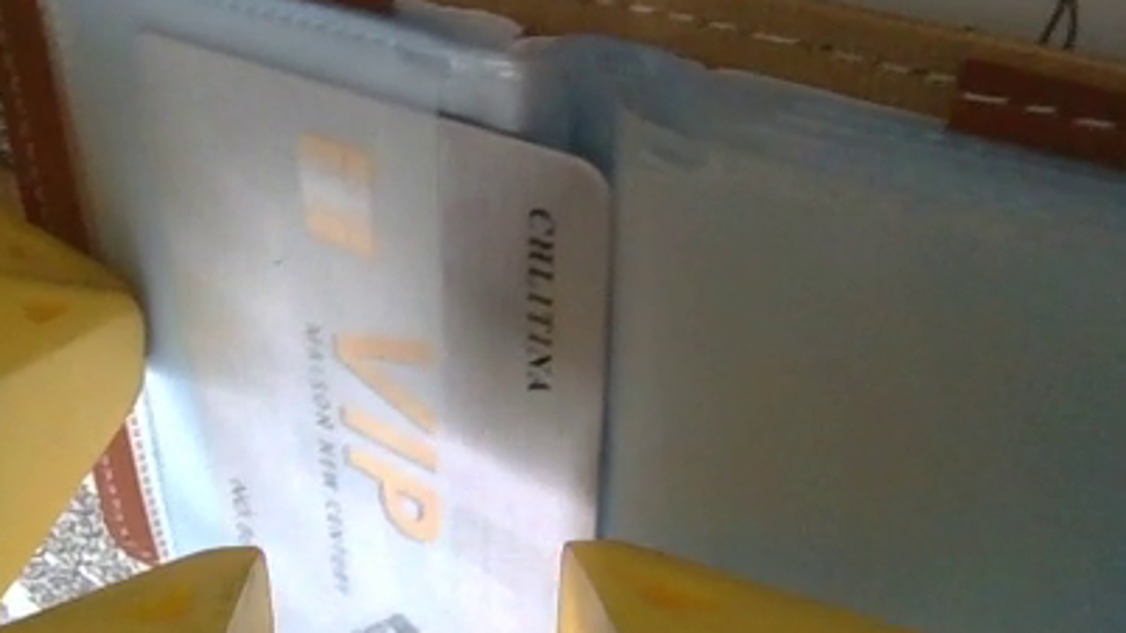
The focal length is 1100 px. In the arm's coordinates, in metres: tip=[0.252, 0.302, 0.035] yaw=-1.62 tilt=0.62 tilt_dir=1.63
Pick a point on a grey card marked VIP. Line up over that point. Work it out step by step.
Grey card marked VIP: pixel (401, 345)
Going straight down, the gripper lands at: (506, 486)
Error right in the picture ≈ -0.012 m
Error up in the picture ≈ 0.011 m
Picture right, in the arm's axes = (cos(yaw), sin(yaw)) = (cos(-1.62), sin(-1.62)) = (-0.049, -0.999)
Picture up, in the arm's axes = (-sin(yaw), cos(yaw)) = (0.999, -0.049)
Move = error right · picture right + error up · picture up = -0.012 · (-0.049, -0.999) + 0.011 · (0.999, -0.049) = (0.012, 0.011) m
New position = tip + move = (0.252, 0.302) + (0.012, 0.011) = (0.264, 0.313) m
Length of the move = √(0.012² + 0.011²) = 0.016 m
Lined up before the move (within 0.02 m)? 0.016 < 0.02, so yes
